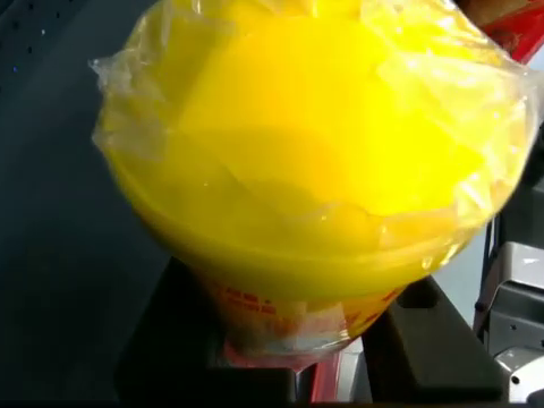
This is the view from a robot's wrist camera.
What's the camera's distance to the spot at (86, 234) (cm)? It's 26.2 cm away.
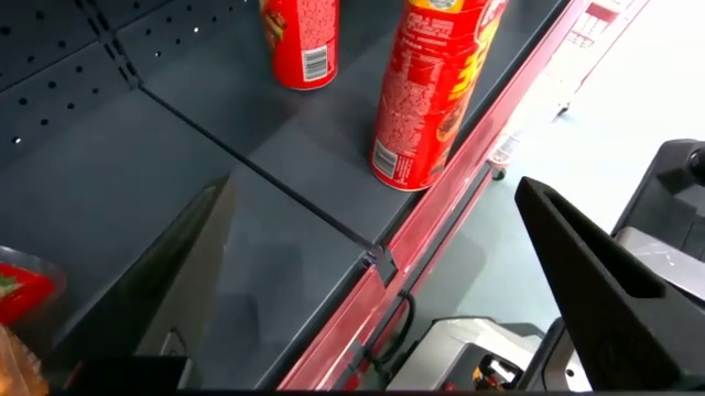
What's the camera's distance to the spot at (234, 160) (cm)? It's 31.8 cm away.
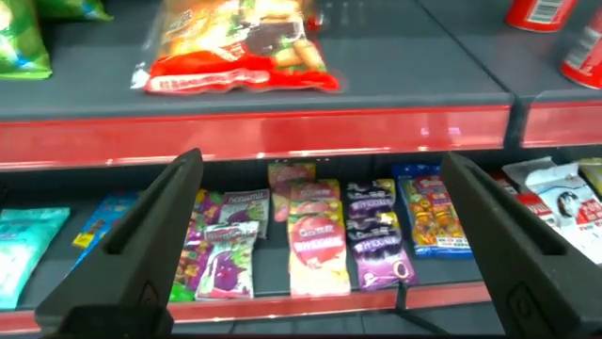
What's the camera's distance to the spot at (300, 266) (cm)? It's 59.5 cm away.
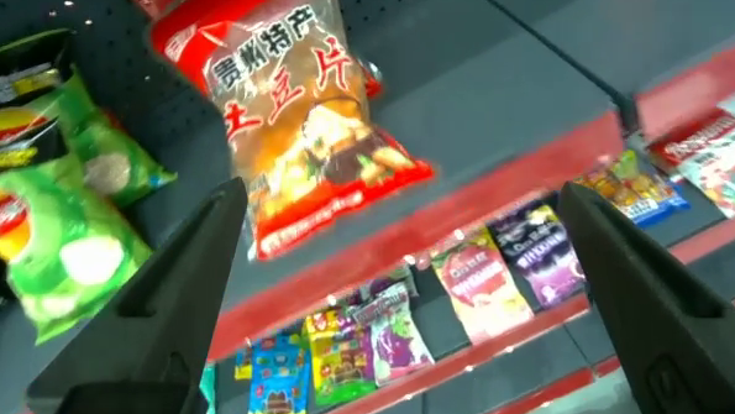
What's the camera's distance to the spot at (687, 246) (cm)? It's 63.3 cm away.
